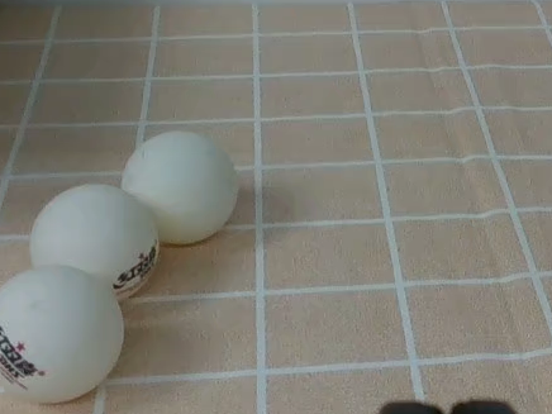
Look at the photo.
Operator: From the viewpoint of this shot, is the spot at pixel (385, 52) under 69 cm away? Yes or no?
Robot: Yes.
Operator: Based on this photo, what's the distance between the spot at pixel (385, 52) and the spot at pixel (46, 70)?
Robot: 15.6 cm.
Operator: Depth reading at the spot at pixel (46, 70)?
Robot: 53.6 cm.
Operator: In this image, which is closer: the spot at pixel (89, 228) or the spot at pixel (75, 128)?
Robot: The spot at pixel (89, 228).
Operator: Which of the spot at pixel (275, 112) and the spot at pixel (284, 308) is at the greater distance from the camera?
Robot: The spot at pixel (275, 112).
